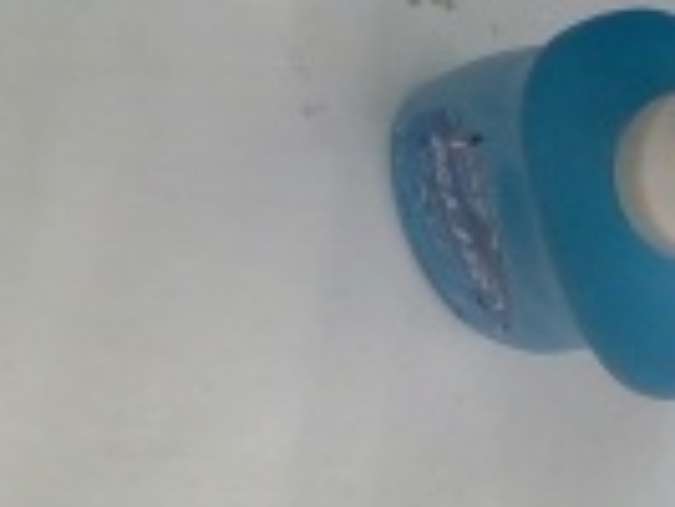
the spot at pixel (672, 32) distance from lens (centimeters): 23.4
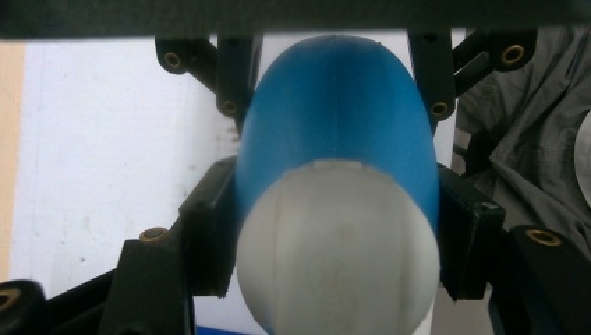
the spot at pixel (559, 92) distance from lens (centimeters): 41.4
